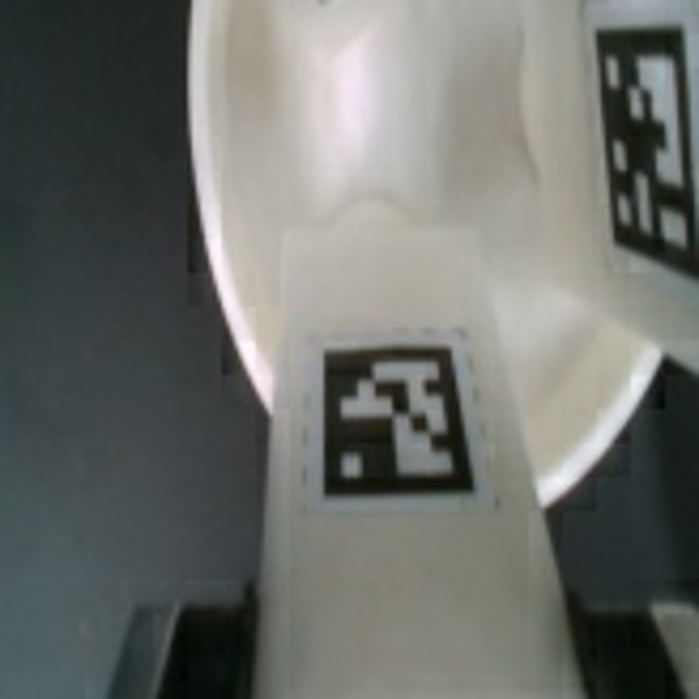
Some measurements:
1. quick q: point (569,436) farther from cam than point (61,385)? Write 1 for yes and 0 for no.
0
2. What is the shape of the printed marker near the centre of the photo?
The marker is square.
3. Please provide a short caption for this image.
Off-white parts with black-and-white fiducial markers
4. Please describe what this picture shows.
The picture shows a close view of pale, off-white parts bearing black-and-white square markers, in front of a curved, glossy cream-coloured object against a dark grey background.
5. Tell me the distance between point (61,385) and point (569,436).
12.4 centimetres.
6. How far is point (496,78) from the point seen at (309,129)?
4.3 centimetres.
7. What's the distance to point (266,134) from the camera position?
15.0 centimetres.
